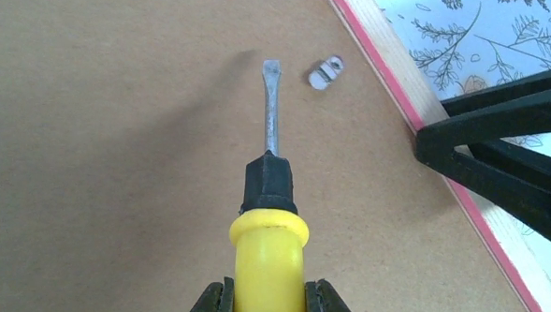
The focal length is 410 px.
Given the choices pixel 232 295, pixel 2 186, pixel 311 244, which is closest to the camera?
pixel 232 295

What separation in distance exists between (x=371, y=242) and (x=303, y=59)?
8.0cm

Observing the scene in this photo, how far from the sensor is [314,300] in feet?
0.264

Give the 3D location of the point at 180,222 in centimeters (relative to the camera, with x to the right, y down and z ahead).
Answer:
(-3.4, 2.4, 14.2)

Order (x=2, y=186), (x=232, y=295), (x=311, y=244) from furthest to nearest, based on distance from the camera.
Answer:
(x=311, y=244)
(x=2, y=186)
(x=232, y=295)

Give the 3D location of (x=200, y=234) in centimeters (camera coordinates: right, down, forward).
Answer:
(-2.7, 2.8, 14.4)

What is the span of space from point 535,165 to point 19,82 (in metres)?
0.195

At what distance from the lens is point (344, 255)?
0.162 metres

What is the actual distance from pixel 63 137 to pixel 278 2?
0.099 metres

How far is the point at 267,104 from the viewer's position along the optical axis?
12.9cm

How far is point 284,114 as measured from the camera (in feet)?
0.528

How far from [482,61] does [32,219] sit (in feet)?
0.727

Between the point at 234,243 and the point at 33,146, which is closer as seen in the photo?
the point at 234,243

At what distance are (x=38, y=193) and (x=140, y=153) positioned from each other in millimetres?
35

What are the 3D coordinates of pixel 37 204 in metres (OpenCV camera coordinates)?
(-0.078, 0.016, 0.129)

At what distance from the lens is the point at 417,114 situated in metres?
0.175

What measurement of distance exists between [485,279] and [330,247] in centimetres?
8.0

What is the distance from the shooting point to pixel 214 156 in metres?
0.150

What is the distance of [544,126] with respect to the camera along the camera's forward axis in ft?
0.434

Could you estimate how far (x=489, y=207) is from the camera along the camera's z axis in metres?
0.185

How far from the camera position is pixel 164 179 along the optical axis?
0.143 meters

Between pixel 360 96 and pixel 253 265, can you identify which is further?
pixel 360 96

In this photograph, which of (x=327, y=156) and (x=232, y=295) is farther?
(x=327, y=156)
